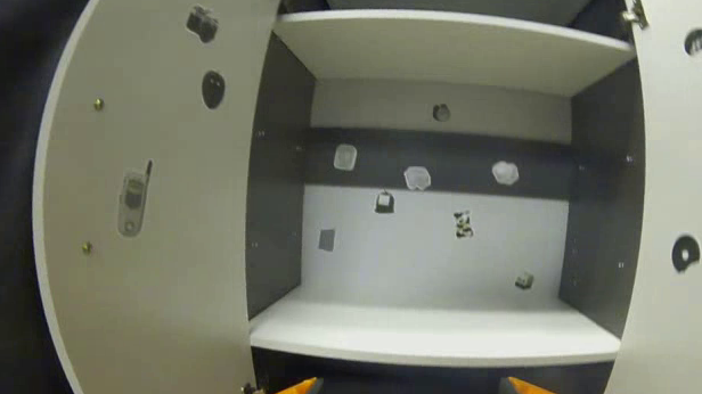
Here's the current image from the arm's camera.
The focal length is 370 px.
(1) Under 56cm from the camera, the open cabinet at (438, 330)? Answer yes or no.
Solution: yes
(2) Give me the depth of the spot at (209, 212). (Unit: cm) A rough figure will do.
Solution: roughly 32cm
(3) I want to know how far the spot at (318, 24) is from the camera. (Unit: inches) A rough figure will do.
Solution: roughly 17in
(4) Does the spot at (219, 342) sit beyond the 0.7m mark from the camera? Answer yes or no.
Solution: no
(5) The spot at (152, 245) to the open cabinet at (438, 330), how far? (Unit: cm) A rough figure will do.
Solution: roughly 35cm
